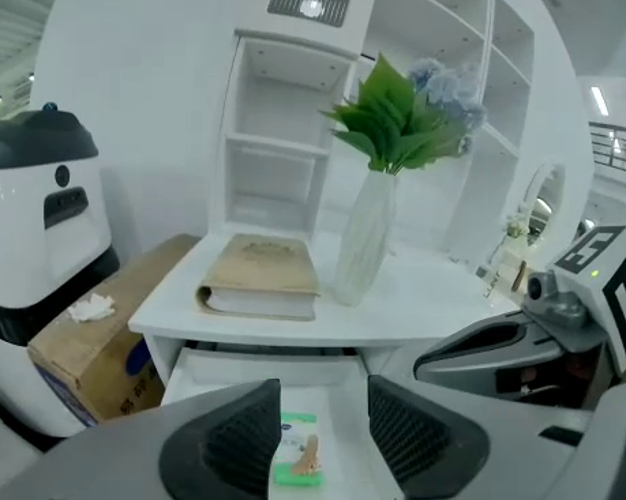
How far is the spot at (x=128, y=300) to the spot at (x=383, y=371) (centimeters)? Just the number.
51.6
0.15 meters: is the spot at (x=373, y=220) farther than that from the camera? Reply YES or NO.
YES.
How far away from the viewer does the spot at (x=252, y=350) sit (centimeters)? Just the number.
35.6
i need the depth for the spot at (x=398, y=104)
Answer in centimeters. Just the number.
21.2
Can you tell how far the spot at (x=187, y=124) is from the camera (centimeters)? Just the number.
62.7
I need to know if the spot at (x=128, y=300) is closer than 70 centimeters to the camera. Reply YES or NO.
YES.
